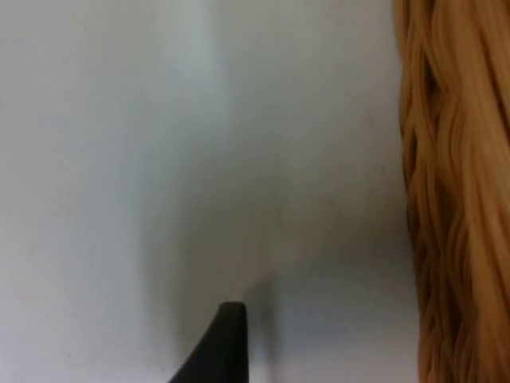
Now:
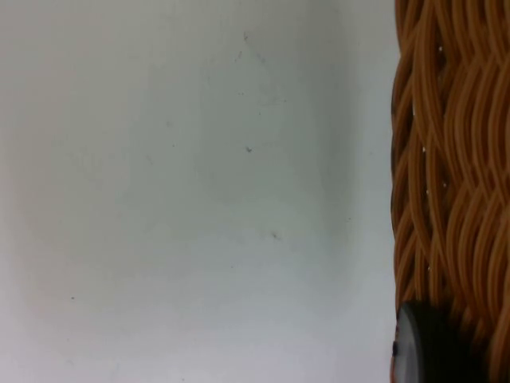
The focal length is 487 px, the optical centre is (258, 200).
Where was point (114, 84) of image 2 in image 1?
[240, 32]
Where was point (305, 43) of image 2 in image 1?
out of view
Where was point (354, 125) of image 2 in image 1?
out of view
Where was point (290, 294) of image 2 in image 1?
out of view
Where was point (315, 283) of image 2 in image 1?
out of view
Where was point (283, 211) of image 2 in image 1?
out of view
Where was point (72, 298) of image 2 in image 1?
out of view
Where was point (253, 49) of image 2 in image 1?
out of view
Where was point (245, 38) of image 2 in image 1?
out of view
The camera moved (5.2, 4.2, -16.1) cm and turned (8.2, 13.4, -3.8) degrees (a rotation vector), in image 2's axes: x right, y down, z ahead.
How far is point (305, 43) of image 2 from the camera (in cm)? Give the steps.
Match in image 1: out of view, so can't triangulate
Depth by eye ≈ 33.4 cm
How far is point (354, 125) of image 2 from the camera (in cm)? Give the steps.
Match in image 1: out of view, so can't triangulate
Depth by eye ≈ 35.3 cm
